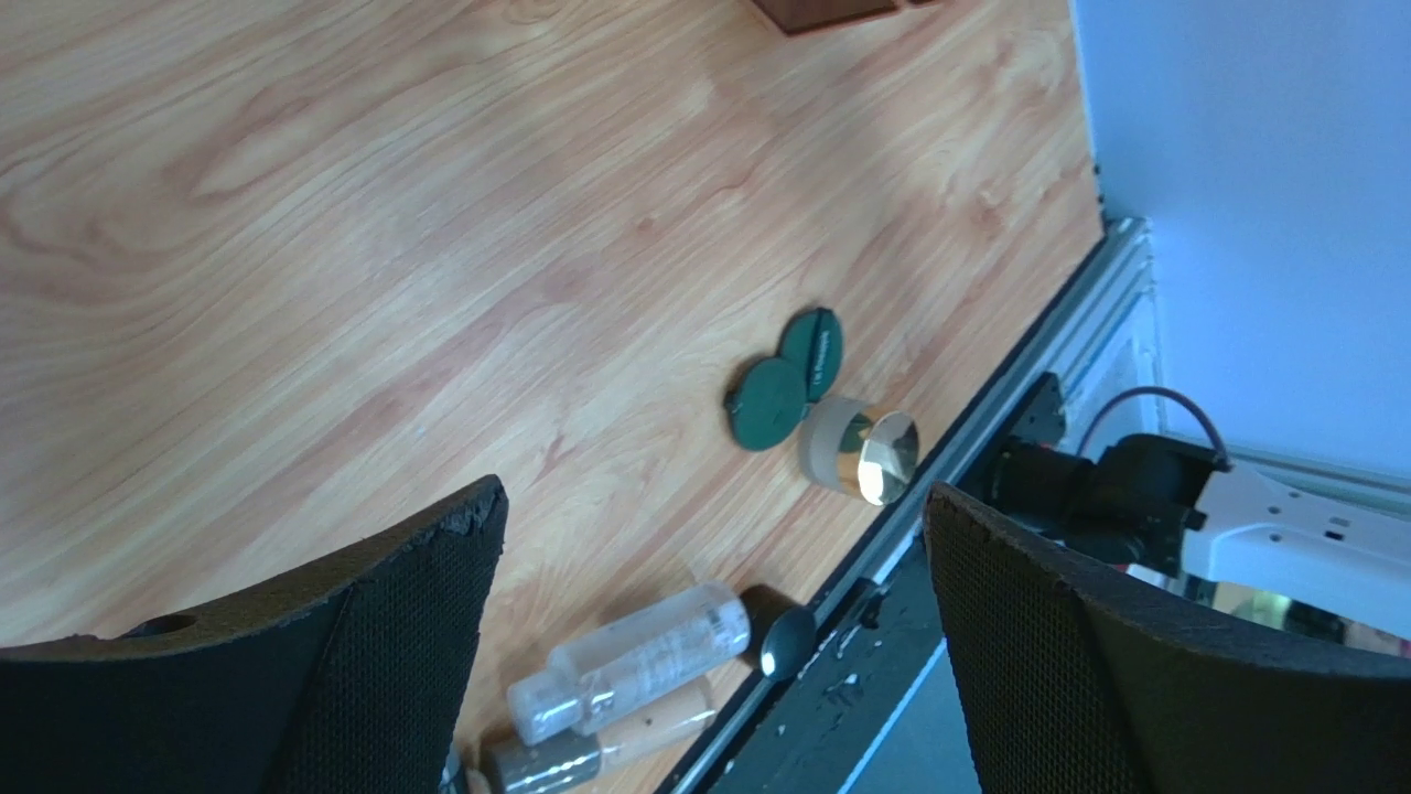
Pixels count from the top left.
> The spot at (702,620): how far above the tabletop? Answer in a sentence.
It's 3.3 cm up.
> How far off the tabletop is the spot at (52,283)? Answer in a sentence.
It's 0.0 cm up.
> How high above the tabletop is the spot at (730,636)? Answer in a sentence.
Its height is 3.9 cm.
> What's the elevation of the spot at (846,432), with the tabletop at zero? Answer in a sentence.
Its height is 2.8 cm.
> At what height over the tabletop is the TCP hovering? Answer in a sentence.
The tips are 16.9 cm up.
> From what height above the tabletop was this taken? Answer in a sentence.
It's 27.7 cm up.
